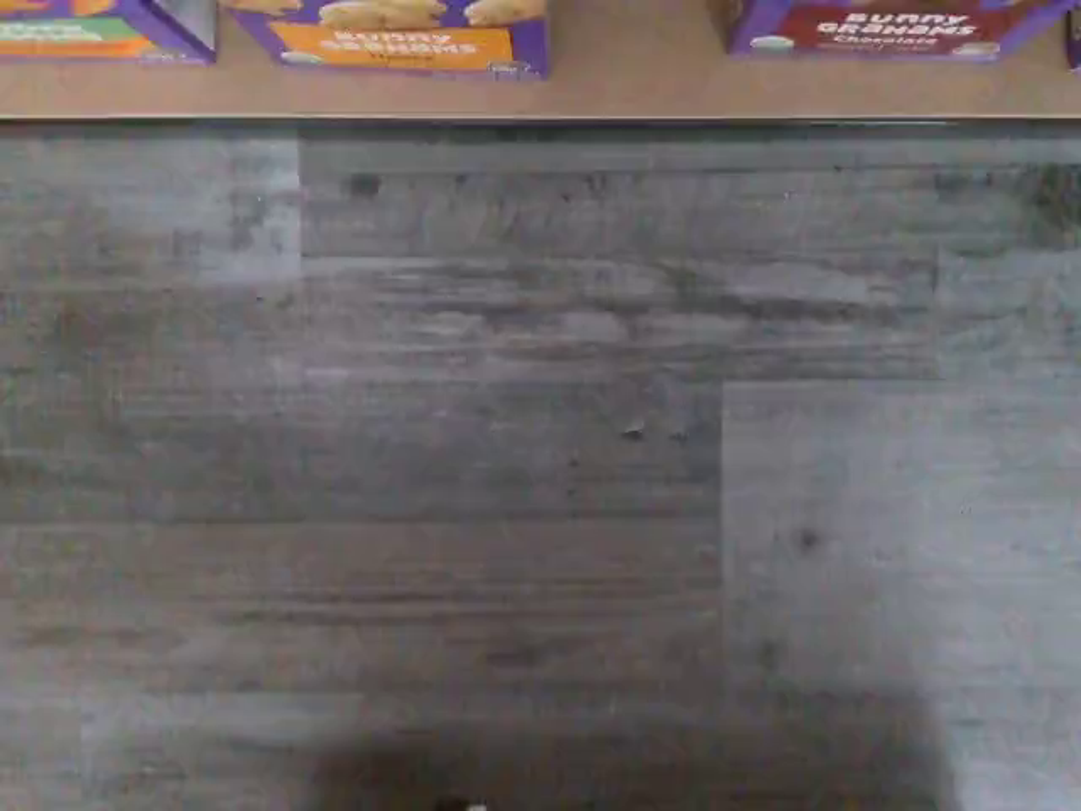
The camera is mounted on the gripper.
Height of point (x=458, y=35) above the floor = 148 mm
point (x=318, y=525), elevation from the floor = 0 mm
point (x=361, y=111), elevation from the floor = 69 mm
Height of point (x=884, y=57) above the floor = 79 mm
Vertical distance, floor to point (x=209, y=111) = 70 mm
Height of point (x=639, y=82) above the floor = 69 mm
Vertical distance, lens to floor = 607 mm
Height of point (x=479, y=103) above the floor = 69 mm
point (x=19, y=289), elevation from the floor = 0 mm
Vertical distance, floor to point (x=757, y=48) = 86 mm
